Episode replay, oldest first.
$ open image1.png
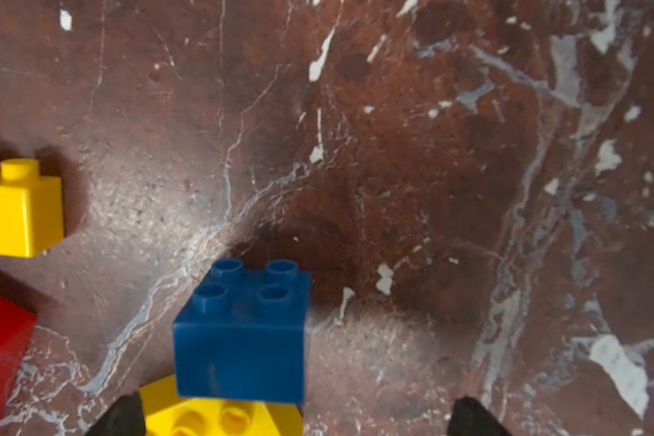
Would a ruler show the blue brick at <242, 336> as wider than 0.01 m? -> yes
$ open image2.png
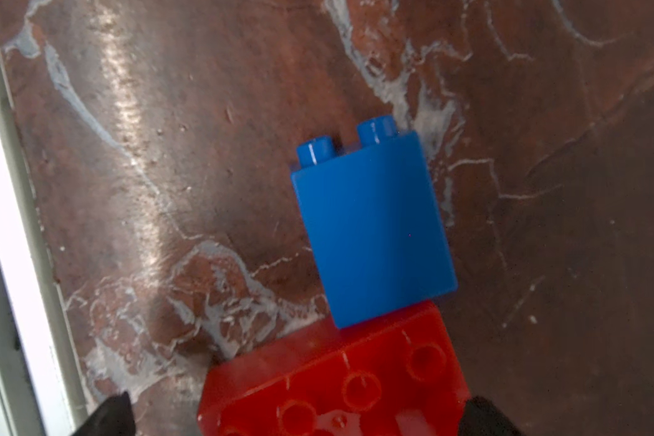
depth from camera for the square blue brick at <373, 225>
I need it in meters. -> 0.101
